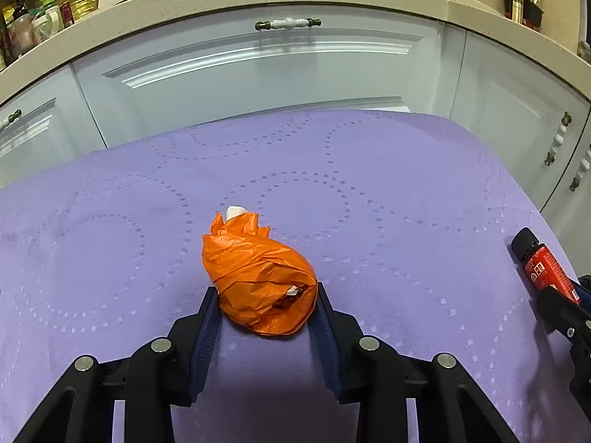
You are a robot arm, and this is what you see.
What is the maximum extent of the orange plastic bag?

Maybe 5.5 cm.

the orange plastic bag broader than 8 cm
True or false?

False.

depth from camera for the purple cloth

Looks like 16.1 cm.

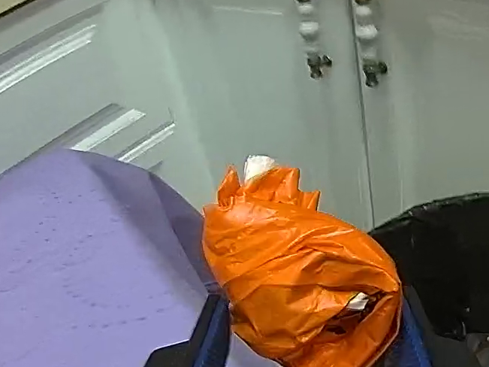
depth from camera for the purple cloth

Looks like 23.3 cm.

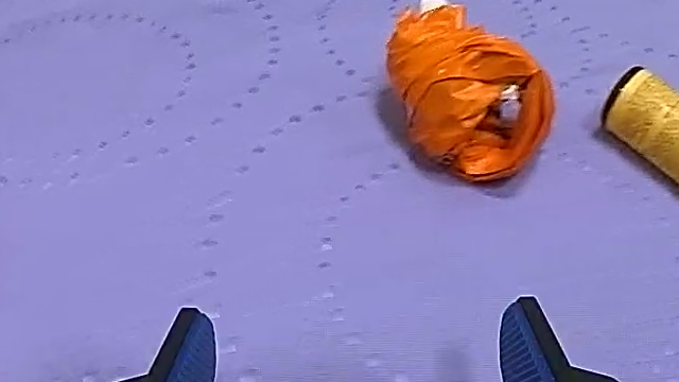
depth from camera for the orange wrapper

Looks like 17.8 cm.

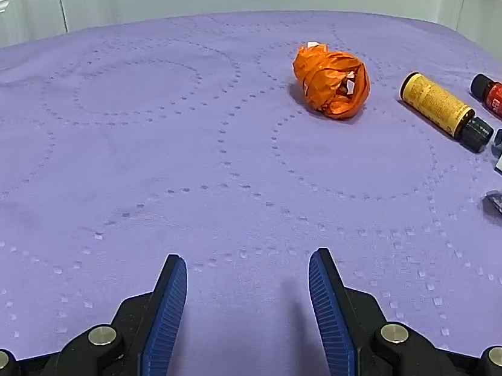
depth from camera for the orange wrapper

Looks like 22.6 cm.

